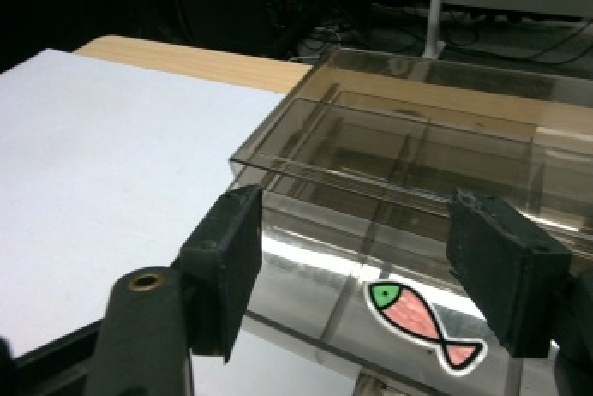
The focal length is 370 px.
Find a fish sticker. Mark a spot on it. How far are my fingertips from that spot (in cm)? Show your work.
Where the fingertips would meet: pixel (352, 211), depth ≈ 11.2 cm
Fish sticker: pixel (398, 306), depth ≈ 16.3 cm
Ahead = object depth - fingertip depth = 16.3 - 11.2 = 5.1 cm
Right of the fingertips ≈ 2.4 cm
Down from the fingertips ≈ 4.4 cm
Distance = √(ahead² + right² + down²) = √(5.1² + 2.4² + 4.4²) = 7.2 cm
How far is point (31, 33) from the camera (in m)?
1.203
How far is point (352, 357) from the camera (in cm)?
13.2
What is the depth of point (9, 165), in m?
0.376
